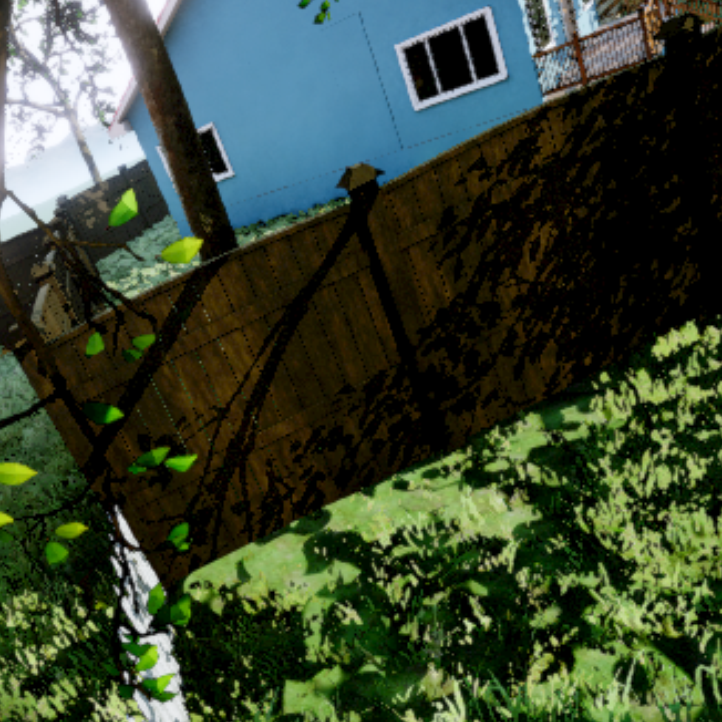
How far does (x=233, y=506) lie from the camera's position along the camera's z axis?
19.4 ft

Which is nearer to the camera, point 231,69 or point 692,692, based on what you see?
point 692,692

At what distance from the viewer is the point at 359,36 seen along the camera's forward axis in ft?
50.9

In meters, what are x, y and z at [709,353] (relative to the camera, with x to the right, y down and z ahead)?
(2.86, -0.06, 6.58)

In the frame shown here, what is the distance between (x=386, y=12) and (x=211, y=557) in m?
12.9

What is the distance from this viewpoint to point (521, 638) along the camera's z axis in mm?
4431

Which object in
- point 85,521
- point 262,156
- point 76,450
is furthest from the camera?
point 262,156

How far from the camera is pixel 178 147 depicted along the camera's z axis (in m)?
8.08

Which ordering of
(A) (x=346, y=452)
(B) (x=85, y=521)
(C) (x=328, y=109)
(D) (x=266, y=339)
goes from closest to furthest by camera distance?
(D) (x=266, y=339) → (A) (x=346, y=452) → (B) (x=85, y=521) → (C) (x=328, y=109)

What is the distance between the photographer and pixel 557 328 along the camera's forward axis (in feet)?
21.6

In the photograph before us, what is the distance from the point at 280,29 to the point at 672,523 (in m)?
14.4

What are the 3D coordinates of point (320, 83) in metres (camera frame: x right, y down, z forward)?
(-1.04, -6.32, 16.29)

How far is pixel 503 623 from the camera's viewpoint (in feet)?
14.3

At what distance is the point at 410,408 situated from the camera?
247 inches

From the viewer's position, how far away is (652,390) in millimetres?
6780

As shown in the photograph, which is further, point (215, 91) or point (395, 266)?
point (215, 91)

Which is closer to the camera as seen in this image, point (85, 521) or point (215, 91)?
point (85, 521)

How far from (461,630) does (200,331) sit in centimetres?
279

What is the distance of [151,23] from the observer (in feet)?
24.8

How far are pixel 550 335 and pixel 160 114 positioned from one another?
16.0ft

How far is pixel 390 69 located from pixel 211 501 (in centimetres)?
1246

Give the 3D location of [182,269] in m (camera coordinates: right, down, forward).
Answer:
(-4.37, -2.23, 16.67)

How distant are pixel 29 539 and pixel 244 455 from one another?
3378 millimetres
